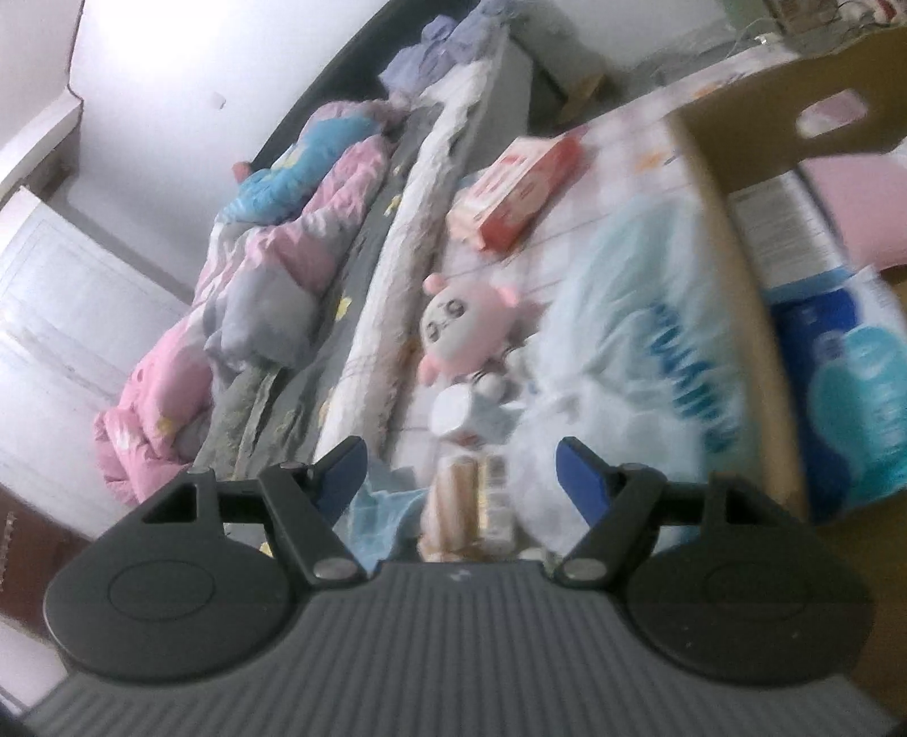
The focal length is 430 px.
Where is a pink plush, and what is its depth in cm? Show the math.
Position in the image: (467, 323)
Edges: (464, 374), (472, 280)
Apparent span = √((472 - 464)² + (374 - 280)²) = 94 px
Real span ≈ 9.3 cm
Distance = focal length × real span / apparent span = 430 × 9.3 / 94 = 42.5 cm
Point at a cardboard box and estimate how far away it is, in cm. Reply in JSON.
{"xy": [738, 136], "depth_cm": 23.7}
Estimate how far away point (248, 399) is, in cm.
76.5
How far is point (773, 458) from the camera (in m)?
0.125
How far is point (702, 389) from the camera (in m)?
0.169
